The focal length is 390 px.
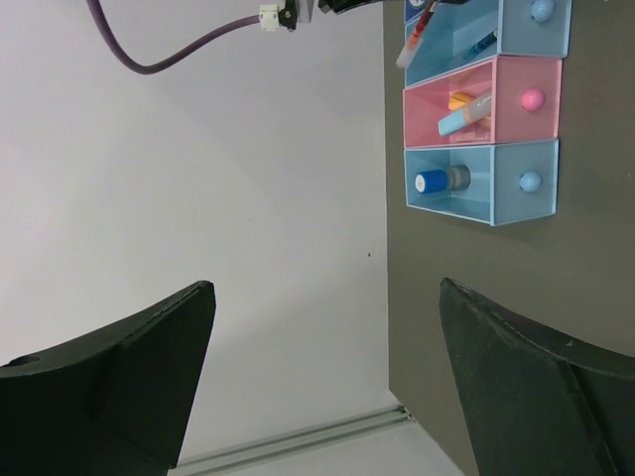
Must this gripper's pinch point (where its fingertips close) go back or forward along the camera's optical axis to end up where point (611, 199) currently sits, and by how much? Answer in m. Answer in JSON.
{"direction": "forward", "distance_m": 0.177}

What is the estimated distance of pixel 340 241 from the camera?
0.712m

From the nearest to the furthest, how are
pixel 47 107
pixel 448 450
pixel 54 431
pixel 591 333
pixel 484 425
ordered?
1. pixel 54 431
2. pixel 484 425
3. pixel 591 333
4. pixel 47 107
5. pixel 448 450

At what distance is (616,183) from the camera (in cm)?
32.1

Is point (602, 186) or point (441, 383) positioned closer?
point (602, 186)

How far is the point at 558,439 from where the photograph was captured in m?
0.072

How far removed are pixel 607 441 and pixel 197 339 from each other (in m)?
0.112

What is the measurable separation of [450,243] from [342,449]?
1.489ft

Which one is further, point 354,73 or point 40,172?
point 354,73

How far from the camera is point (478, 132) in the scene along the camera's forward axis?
0.462 m

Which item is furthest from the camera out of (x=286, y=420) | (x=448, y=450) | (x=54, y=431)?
(x=286, y=420)

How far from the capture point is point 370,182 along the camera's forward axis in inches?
27.95

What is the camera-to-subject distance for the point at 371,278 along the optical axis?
2.442 feet

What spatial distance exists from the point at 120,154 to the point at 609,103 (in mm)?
599

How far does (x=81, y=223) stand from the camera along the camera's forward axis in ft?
1.888

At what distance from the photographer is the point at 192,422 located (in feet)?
2.242

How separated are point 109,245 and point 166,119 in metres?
0.212

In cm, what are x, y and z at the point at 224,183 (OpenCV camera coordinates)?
(-15.9, -8.9, 62.9)

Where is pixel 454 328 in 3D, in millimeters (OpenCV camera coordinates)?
(45, 30, 131)

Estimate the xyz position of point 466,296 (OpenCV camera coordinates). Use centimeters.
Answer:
(4.5, 1.8, 12.1)

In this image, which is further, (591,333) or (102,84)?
(102,84)

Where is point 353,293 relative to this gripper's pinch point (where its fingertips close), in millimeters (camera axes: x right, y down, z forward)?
(58, 84, 589)

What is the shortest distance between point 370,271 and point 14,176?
22.94 inches

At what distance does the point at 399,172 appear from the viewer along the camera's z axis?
66.7 cm

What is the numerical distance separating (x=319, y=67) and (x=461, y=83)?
0.278 metres

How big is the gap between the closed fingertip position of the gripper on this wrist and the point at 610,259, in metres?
0.309

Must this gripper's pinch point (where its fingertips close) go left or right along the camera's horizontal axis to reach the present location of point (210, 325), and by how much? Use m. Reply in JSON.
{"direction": "left", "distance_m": 0.043}
